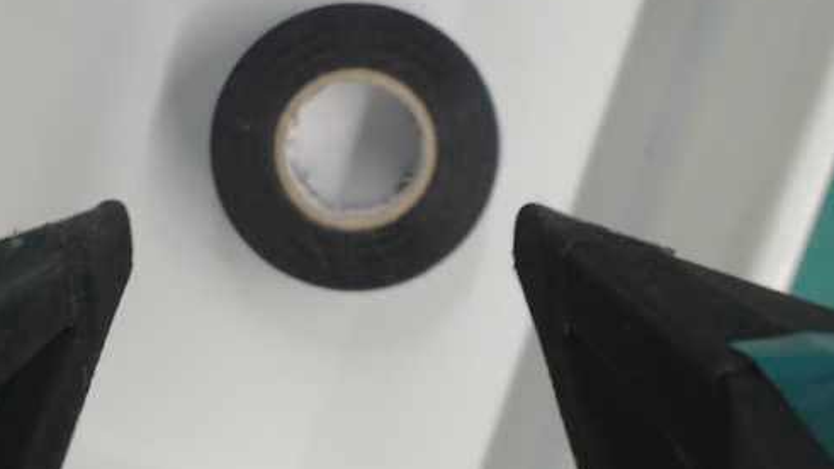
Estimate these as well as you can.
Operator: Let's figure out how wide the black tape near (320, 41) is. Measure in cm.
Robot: The black tape near (320, 41) is roughly 6.4 cm across.
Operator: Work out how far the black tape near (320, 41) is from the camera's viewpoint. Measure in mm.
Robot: The black tape near (320, 41) is at a depth of 239 mm.
